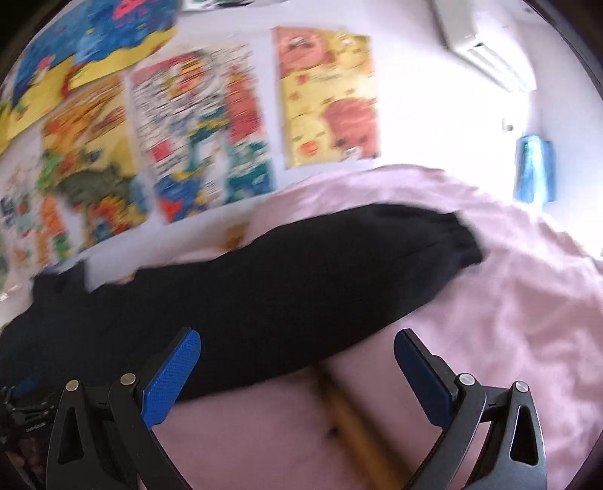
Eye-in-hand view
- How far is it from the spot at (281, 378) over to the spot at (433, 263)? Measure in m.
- Approximately 0.154 m
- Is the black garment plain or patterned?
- Plain, no visible pattern
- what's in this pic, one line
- A wrist-camera view of a black piece of clothing lying over pink fabric, with bright pictures on a white wall behind.
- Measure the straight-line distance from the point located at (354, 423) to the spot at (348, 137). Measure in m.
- Approximately 0.560 m
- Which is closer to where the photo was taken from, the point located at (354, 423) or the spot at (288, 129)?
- The point located at (354, 423)
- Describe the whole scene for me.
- A black garment is stretched across pale pink bedding or fabric, with the gripper's two jaws in the foreground. Colorful pictures hang on the white wall behind it. A white wall-mounted unit that looks like an air conditioner is at the upper right, with something blue hanging below it.
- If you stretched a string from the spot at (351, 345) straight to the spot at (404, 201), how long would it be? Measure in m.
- Approximately 0.238 m
